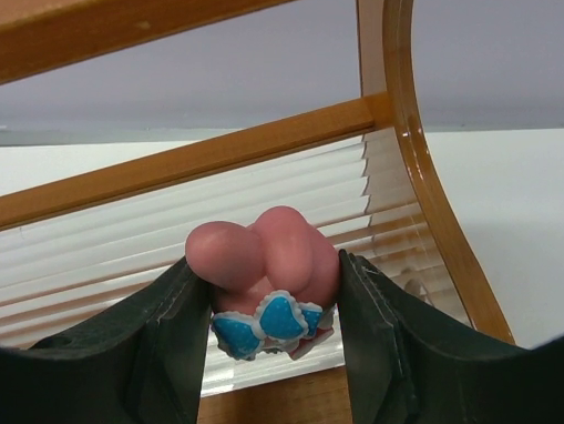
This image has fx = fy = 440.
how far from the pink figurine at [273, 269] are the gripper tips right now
It's 0.033 metres.
